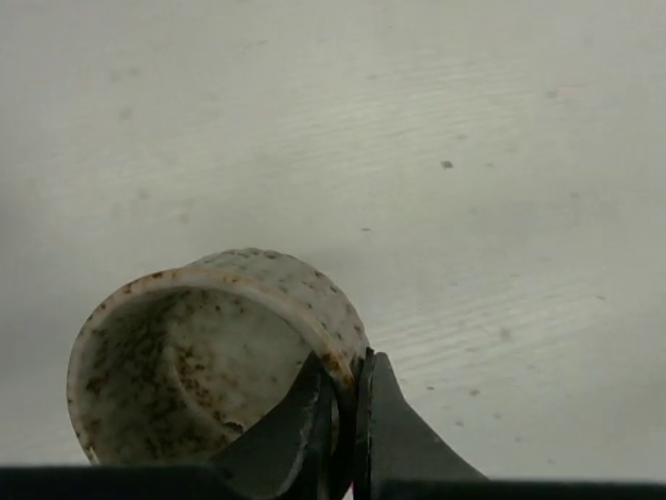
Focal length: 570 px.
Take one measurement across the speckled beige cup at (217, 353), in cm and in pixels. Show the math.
True size ≈ 7.3 cm
Edges: (68, 403), (354, 308)
Size in pixels = √((354 - 68)² + (403 - 308)²) = 301 px
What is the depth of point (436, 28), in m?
0.231
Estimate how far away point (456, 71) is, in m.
0.234
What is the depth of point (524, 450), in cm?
26.3
